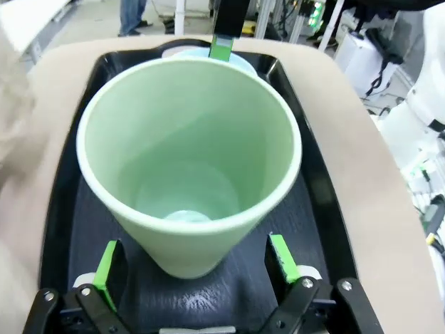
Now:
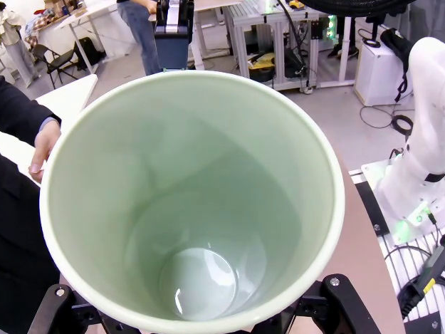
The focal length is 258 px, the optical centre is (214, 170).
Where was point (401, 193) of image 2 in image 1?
[400, 140]
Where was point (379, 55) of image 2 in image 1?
[360, 47]
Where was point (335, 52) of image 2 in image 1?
[315, 37]
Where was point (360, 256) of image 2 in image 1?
[381, 173]
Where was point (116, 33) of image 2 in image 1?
out of view
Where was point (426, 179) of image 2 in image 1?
[429, 125]
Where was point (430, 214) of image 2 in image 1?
[424, 171]
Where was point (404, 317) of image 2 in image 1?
hidden
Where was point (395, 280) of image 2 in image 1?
hidden
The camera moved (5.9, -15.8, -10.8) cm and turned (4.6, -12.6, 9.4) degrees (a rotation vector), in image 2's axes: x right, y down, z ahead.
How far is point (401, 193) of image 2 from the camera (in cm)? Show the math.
In image 1: (400, 140)
Lens distortion: too large to triangulate
Depth ≈ 47.5 cm
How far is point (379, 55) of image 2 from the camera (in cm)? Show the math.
In image 1: (360, 47)
Lens distortion: too large to triangulate
Depth ≈ 140.5 cm
